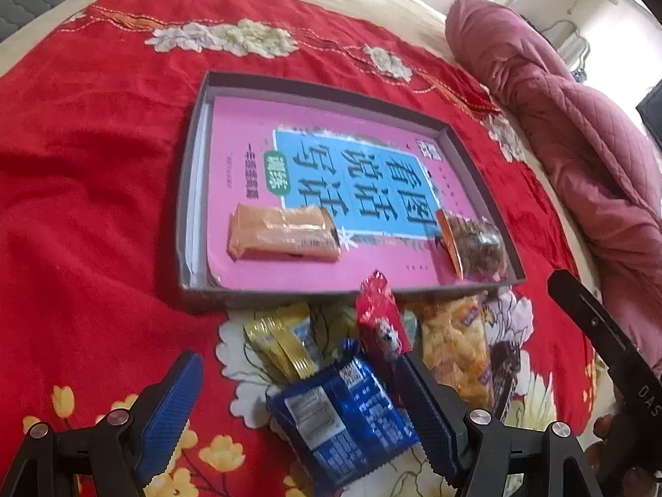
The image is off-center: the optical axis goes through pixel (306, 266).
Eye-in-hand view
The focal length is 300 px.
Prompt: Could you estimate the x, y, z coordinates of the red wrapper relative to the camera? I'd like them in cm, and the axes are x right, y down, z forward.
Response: (3.8, 2.1, 14.4)

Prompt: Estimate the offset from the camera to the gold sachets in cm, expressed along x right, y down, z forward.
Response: (-1.1, 3.7, 17.2)

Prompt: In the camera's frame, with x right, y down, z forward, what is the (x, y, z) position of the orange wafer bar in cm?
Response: (-1.2, -2.4, 19.0)

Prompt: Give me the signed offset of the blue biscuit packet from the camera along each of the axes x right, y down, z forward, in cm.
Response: (2.3, 7.5, 14.0)

